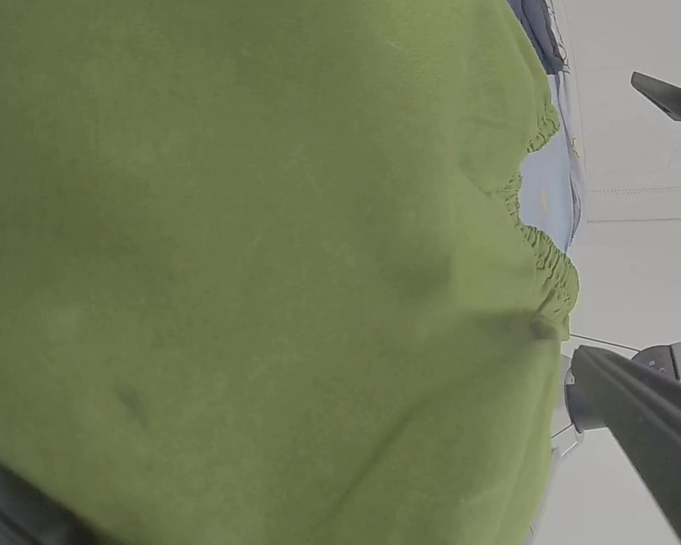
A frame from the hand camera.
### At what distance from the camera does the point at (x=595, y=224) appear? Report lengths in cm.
About 66 centimetres

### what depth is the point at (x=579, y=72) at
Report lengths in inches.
About 22 inches

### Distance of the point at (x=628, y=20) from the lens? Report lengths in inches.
About 18 inches

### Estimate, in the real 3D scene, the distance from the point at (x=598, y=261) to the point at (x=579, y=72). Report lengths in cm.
About 46 centimetres

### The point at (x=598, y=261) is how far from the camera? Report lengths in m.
About 0.68 metres

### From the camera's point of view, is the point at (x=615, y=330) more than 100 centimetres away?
No

